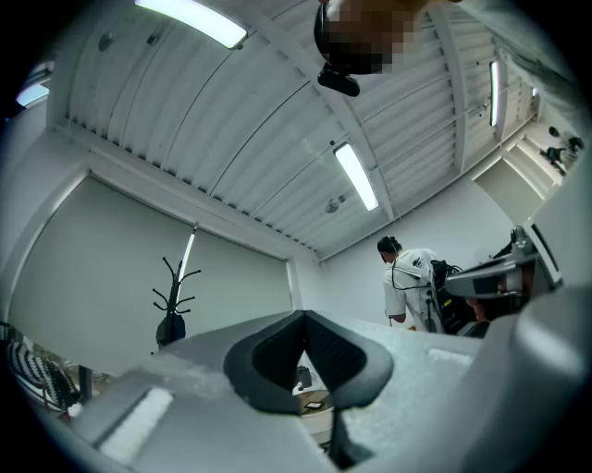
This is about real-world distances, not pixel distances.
Estimate the distance that separates the spot at pixel (363, 266) and the spot at pixel (410, 238).
=> About 1.08 m, straight-line.
Identify the one closer to the camera: the spot at pixel (351, 128) or the spot at pixel (321, 155).
=> It's the spot at pixel (351, 128).
What is the distance between the camera and the spot at pixel (254, 204)?
=> Roughly 1.96 m.
Measure the straight-line distance from the spot at pixel (254, 204) to the spot at pixel (351, 128).
=> It's about 1.56 m.
Which lies at the greater depth: the spot at pixel (186, 257) or the spot at pixel (349, 226)?
=> The spot at pixel (349, 226), I'd say.
What distance separates the spot at pixel (363, 266) from the camera?
=> It's roughly 2.72 m from the lens.
So how far away from us is the spot at pixel (410, 238) in this picture?
=> 2.32 m, roughly.
In three-dimensional space, how far apart are the spot at pixel (321, 155) and the spot at pixel (186, 257)?
=> Somewhere around 2.00 m.
